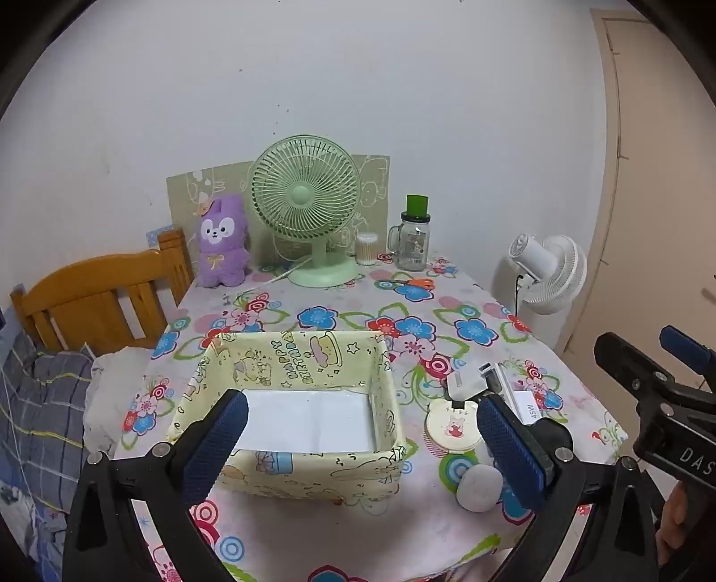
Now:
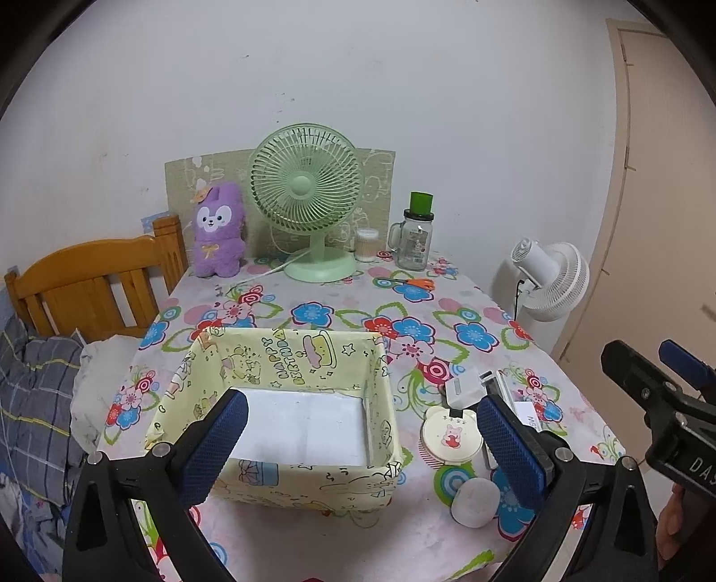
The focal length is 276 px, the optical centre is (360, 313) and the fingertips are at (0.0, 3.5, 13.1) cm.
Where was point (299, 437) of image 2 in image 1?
[311, 431]
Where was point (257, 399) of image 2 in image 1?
[270, 399]
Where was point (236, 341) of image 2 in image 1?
[247, 345]
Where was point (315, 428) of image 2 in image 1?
[326, 423]
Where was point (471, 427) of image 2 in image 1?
[473, 417]
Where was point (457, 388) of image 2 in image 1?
[458, 381]
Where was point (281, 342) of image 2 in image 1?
[290, 344]
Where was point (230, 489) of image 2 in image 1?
[247, 480]
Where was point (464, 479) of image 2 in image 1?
[468, 466]
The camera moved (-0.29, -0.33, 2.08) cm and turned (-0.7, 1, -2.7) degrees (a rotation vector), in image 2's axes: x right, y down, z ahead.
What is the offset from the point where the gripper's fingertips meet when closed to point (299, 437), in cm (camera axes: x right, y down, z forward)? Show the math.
In image 1: (311, 431)
Lens distortion: too large to triangulate
Estimated depth ~ 27.2 cm
Right of the camera ~ -6.6 cm
Down from the camera ~ 13.4 cm
Offset = (right, down, depth) - fingertips = (-6.6, 13.4, 27.2) - (0.0, 3.5, 13.1) = (-6.6, 9.9, 14.1) cm
Would closing now pinch that exact spot? no
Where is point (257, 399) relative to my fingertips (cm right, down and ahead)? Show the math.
In image 1: (270, 399)
Lens distortion: small
With the camera's turn undone = (270, 399) rotated by (0.7, -1, 2.7) degrees = (261, 391)
Parallax in y = 391 - 399 = -8 px, too small to triangulate
Estimated depth ~ 30.4 cm
Right of the camera ~ -12.3 cm
Down from the camera ~ 10.4 cm
Offset = (right, down, depth) - fingertips = (-12.3, 10.4, 30.4) - (0.0, 3.5, 13.1) = (-12.3, 6.9, 17.3) cm
Would closing now pinch that exact spot? no
